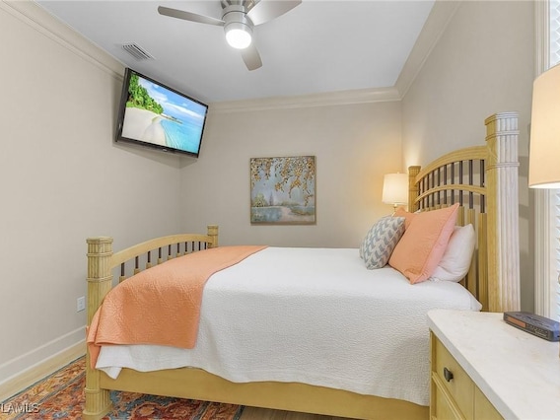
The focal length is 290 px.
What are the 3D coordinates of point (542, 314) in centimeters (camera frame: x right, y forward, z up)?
(106, 115, -42)

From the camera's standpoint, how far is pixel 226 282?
5.15 feet

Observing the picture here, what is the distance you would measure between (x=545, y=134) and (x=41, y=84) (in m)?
2.94

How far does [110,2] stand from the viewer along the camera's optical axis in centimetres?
206

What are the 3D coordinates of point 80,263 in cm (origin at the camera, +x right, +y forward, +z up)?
(-169, 250, -45)

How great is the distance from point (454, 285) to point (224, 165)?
3.18m

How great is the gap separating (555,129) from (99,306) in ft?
6.53

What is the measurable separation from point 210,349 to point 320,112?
121 inches

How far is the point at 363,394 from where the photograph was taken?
1.36 m

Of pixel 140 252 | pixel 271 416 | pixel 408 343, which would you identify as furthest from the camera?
pixel 140 252

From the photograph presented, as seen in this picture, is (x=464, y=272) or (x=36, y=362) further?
(x=36, y=362)

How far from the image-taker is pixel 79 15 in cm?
222

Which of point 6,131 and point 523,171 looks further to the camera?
point 6,131

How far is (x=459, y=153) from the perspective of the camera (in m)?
1.70

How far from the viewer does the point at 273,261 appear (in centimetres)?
212

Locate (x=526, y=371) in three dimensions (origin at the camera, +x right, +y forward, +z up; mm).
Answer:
(620, 713, -404)

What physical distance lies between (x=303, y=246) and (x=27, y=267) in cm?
268

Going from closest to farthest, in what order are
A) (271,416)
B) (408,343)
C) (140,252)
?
(408,343)
(271,416)
(140,252)

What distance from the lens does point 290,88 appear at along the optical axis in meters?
3.44

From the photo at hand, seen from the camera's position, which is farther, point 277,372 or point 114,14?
point 114,14

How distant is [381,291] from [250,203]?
106 inches

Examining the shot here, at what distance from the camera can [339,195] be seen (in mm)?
3658

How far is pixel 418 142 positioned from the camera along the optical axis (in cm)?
283
